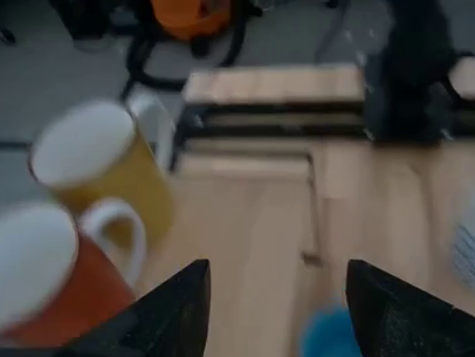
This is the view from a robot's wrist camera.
### Moving sideways at a steady speed, the orange mug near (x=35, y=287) would exit the picture slowest by heading which way, right or left?
Right

### Suppose this photo were printed on window glass so it reads correctly from indoors. Seen from indoors, is the orange mug to the left or right of the white handle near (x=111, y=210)?
Left

